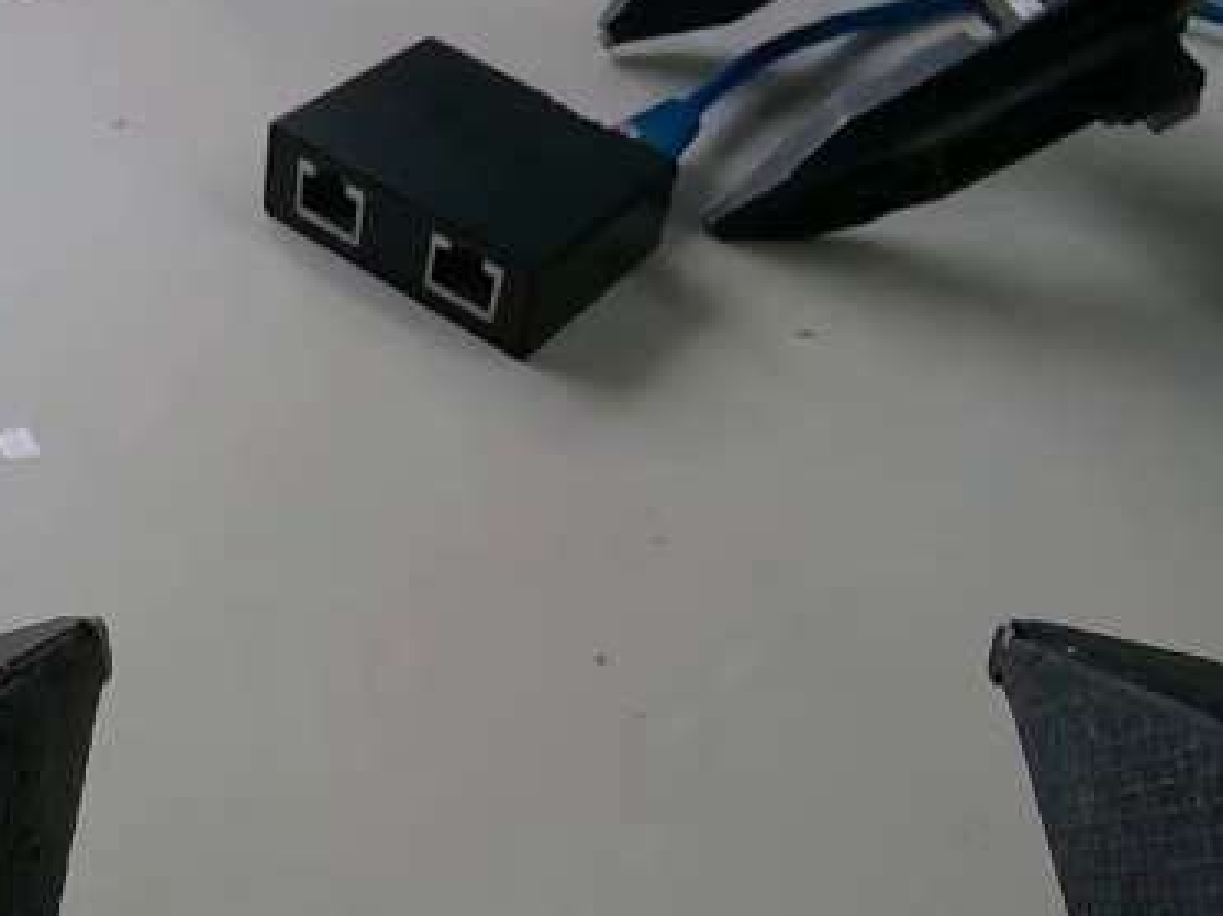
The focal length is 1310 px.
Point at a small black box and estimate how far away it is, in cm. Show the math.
Location: (440, 172)
Endpoints: (300, 109), (627, 273)
Size in the image = √((627 − 300)² + (273 − 109)²) = 366 px
True size ≈ 6.6 cm
Depth = focal length × true size / size in the image = 1310 × 6.6 / 366 = 23.6 cm
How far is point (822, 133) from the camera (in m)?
0.235
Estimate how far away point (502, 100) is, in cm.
24.2
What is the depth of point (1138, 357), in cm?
24.2
